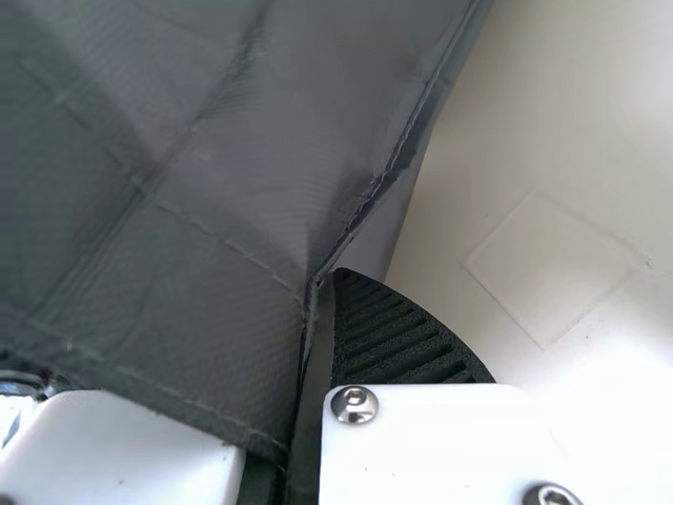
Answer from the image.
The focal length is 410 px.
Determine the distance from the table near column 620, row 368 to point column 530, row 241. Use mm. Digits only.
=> 67
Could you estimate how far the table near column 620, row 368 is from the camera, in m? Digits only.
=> 0.151
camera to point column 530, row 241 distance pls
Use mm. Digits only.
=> 197
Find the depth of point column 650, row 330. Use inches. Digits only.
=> 5.9
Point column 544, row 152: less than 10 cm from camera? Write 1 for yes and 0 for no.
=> 0
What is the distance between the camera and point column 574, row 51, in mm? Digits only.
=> 220
